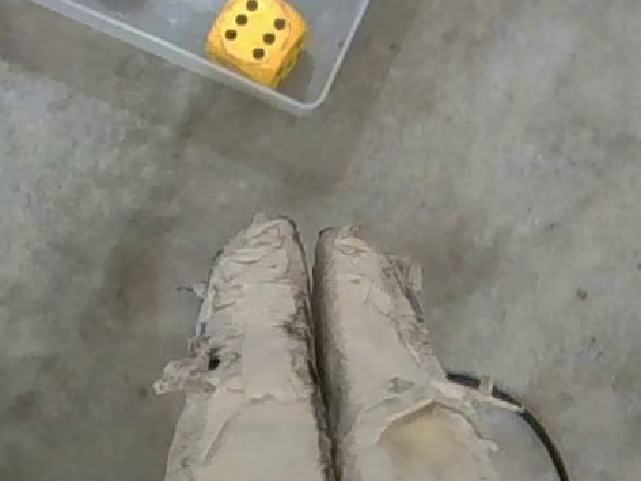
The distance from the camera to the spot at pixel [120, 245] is 0.596m.
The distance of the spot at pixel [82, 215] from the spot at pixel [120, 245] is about 0.034m.
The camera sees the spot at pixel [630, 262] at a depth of 0.605m.
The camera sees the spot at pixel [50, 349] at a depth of 0.589m.
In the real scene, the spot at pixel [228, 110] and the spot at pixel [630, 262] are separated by 0.288m, point to point.
